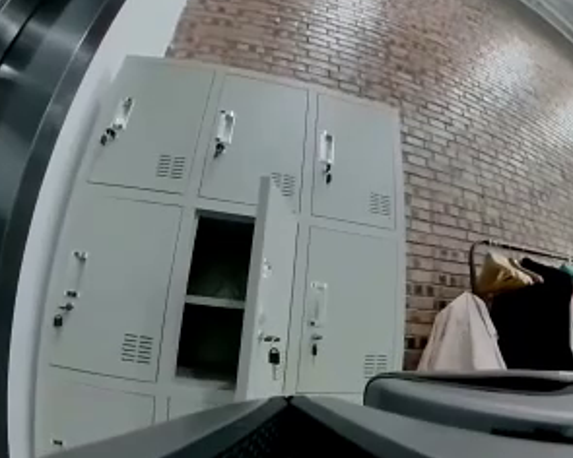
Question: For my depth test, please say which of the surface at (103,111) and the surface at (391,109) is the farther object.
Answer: The surface at (391,109).

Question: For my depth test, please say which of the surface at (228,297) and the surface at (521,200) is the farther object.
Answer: The surface at (521,200).

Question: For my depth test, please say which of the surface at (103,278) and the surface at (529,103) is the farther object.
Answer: The surface at (529,103).

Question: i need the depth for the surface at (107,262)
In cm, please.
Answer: 60.6 cm.

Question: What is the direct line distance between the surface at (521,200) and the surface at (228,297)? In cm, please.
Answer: 193.7 cm.

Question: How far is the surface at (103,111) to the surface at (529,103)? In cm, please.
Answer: 298.5 cm.

